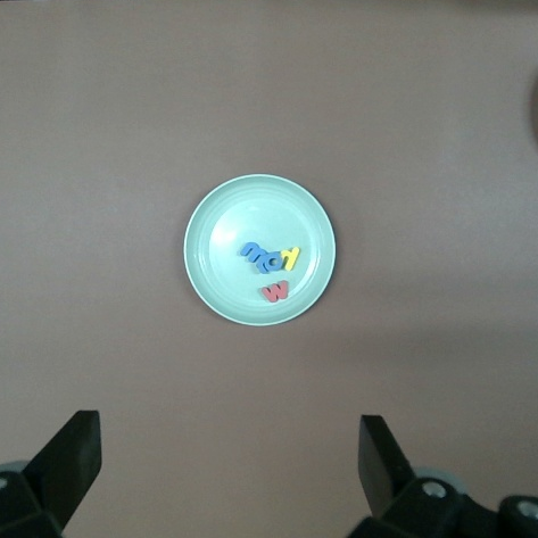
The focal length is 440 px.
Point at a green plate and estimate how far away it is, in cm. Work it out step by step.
Location: (266, 210)
Edges: (259, 174), (259, 325)
Apparent size = 325 − 174 = 151 px
Actual size ≈ 20.1 cm
Distance from the camera = focal length × actual size ÷ apparent size = 440 × 20.1 ÷ 151 = 58.6 cm
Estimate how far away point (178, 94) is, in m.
0.600
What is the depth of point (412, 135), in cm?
59.7
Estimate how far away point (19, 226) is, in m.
0.612
